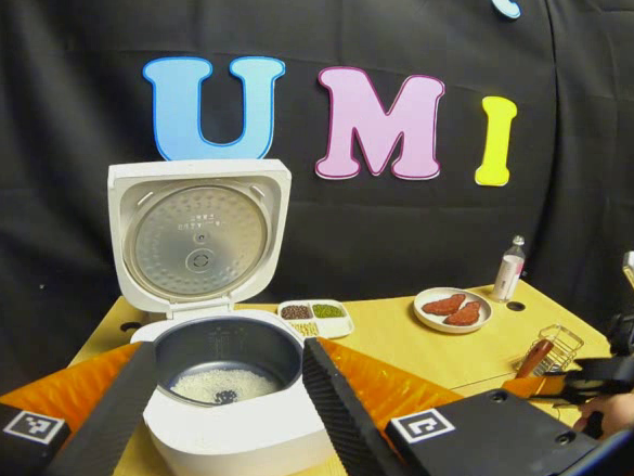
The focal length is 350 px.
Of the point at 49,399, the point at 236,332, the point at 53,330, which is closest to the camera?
the point at 49,399

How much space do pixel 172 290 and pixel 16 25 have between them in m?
0.82

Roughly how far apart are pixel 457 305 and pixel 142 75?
3.177 feet

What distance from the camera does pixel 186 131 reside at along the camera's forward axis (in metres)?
0.69

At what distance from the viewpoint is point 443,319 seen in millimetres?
768

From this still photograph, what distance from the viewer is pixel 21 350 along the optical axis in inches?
27.95

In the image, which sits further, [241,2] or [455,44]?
[455,44]

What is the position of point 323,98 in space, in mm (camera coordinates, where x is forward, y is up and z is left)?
(749, 363, -29)

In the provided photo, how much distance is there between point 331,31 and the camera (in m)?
0.69

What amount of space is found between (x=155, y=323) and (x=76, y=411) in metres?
0.41

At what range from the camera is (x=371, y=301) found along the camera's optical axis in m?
0.86

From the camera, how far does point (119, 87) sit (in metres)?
0.61

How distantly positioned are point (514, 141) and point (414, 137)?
41.1cm

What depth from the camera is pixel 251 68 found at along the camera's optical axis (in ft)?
2.23

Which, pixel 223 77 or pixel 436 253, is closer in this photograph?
pixel 223 77

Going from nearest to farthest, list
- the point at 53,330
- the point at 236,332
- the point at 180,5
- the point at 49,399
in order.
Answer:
the point at 49,399 → the point at 236,332 → the point at 180,5 → the point at 53,330

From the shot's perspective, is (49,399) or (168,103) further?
(168,103)

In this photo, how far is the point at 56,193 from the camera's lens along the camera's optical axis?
2.123ft

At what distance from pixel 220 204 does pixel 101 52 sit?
1.850 feet

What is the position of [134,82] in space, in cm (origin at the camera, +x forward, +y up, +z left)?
(61.3, 38.7, 38.9)

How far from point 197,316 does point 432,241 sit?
71.0 centimetres

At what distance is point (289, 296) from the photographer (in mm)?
909

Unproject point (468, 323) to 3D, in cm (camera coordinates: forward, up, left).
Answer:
(73.3, -23.0, -36.1)
